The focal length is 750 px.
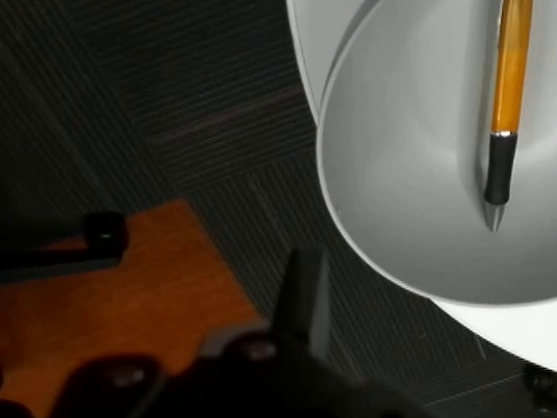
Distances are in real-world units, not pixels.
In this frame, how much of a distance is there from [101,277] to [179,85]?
16.81 inches

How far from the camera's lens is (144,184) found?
126.9cm

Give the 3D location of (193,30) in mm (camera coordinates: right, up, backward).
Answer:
(-119, 257, -1099)

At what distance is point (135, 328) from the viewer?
4.859 ft

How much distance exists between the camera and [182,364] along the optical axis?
5.085ft

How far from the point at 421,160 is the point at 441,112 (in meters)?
0.024

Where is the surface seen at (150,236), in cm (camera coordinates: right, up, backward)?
(-21.5, -4.7, -133.9)

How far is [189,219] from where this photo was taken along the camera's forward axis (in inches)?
51.80

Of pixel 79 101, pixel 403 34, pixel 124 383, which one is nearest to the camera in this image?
pixel 124 383

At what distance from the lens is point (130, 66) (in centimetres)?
113.8

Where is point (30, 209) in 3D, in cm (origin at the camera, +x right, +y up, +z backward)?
(-39.9, 0.1, -129.8)

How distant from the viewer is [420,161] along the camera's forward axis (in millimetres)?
344

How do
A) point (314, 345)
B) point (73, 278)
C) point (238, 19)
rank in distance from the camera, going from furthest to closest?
point (73, 278) → point (238, 19) → point (314, 345)

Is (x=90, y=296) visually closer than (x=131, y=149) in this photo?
No

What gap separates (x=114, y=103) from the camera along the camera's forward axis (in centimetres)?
117.5

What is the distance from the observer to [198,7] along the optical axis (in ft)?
3.533

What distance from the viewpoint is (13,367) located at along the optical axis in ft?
5.059

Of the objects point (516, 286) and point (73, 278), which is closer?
point (516, 286)

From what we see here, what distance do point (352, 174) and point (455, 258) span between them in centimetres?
6.9

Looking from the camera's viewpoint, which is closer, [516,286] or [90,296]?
[516,286]

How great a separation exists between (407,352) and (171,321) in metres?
0.474

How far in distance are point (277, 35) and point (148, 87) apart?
8.30 inches

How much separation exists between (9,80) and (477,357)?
1.018 m
